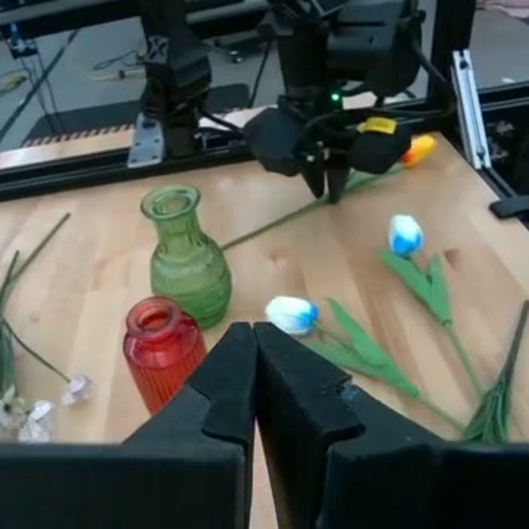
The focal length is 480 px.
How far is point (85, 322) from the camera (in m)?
0.499
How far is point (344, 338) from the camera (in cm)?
41.7
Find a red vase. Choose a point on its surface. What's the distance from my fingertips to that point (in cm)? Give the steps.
Where the fingertips would meet: pixel (251, 352), depth ≈ 11.0 cm
Red vase: pixel (163, 343), depth ≈ 29.4 cm
Forward = object depth - fingertip depth = 29.4 - 11.0 = 18.4 cm
Right of the fingertips ≈ -3.7 cm
Down from the fingertips ≈ 2.6 cm
Straight-line distance = √(forward² + right² + down²) = √(18.4² + (-3.7)² + 2.6²) = 18.9 cm
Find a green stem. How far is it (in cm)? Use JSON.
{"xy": [447, 325], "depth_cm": 40.9}
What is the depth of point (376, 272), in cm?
48.0
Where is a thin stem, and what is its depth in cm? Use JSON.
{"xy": [16, 337], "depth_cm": 50.0}
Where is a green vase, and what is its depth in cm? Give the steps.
Location: (190, 263)
Edges: (151, 261), (222, 252)
Apparent span = √((222 - 151)² + (261 - 252)²) = 72 px
Actual span ≈ 6.5 cm
Distance = focal length × actual span / apparent span = 480 × 6.5 / 72 = 43.3 cm
